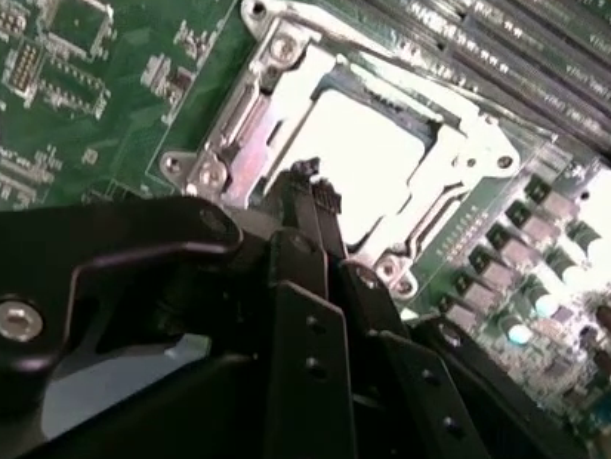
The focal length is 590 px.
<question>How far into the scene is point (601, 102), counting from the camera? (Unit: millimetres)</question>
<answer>Looks like 188 millimetres.</answer>
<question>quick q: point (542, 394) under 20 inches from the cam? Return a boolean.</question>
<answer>True</answer>
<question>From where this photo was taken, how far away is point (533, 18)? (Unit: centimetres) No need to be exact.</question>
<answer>The camera is 18 centimetres from point (533, 18).</answer>
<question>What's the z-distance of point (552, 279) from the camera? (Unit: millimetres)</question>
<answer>About 220 millimetres.</answer>
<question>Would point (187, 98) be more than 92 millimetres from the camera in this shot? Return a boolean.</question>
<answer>True</answer>
